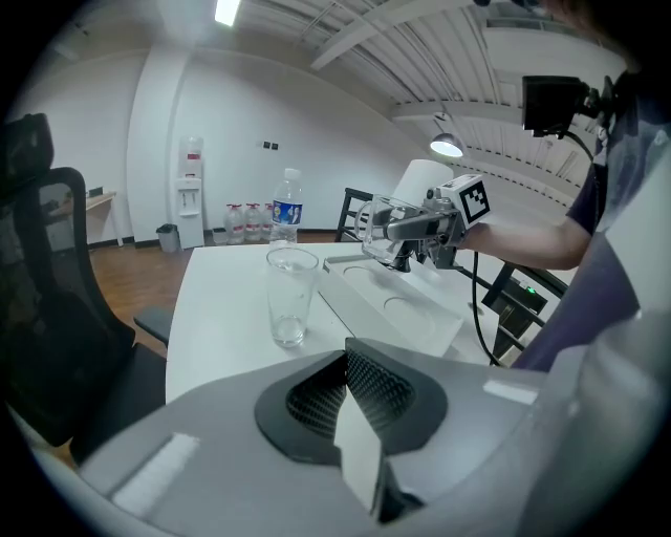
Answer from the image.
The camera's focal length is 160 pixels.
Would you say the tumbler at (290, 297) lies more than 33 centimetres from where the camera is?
no
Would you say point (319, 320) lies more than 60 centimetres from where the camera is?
no
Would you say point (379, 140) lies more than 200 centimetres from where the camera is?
yes
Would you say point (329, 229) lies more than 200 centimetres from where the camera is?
yes
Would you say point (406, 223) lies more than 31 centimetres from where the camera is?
no
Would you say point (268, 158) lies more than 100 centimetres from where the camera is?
yes
